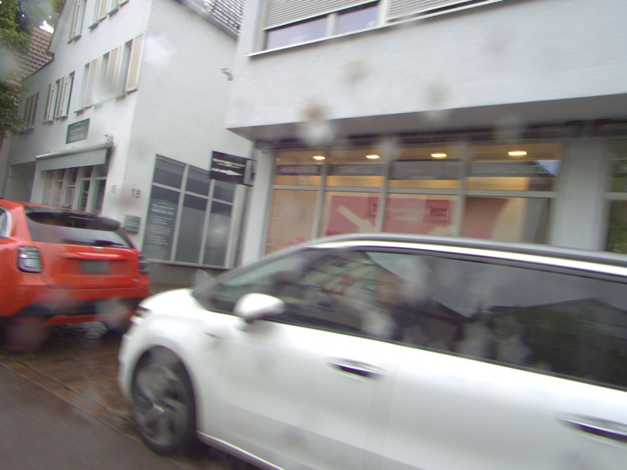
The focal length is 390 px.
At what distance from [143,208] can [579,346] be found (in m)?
9.46

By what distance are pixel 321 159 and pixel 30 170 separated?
15.7 metres

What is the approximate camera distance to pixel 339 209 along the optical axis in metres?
7.57

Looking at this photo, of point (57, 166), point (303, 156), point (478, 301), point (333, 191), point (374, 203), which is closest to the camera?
point (478, 301)

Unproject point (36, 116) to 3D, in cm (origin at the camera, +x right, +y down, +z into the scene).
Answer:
(-1069, -440, 1487)

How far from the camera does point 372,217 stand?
23.5 ft

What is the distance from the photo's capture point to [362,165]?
7.44 m

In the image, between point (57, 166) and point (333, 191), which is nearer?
point (333, 191)

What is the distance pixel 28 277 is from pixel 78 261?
49 cm

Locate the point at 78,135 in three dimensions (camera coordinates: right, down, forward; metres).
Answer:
(-7.15, -2.90, 11.71)

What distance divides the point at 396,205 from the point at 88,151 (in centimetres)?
849

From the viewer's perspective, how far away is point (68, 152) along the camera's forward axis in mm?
11296

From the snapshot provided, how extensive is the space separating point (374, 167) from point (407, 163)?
537 mm

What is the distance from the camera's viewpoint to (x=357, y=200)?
24.3 feet

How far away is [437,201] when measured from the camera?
6.60 m

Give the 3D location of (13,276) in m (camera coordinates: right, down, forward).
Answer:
(-2.92, 0.39, 3.72)

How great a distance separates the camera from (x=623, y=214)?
24.9 feet

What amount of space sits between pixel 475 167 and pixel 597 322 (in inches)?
162

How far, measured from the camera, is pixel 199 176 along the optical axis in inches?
457

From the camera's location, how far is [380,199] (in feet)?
19.8

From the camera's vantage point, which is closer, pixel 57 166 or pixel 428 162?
pixel 428 162

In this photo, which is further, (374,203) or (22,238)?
(374,203)

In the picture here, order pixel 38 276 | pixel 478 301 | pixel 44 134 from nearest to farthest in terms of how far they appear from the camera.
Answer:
pixel 478 301 < pixel 38 276 < pixel 44 134
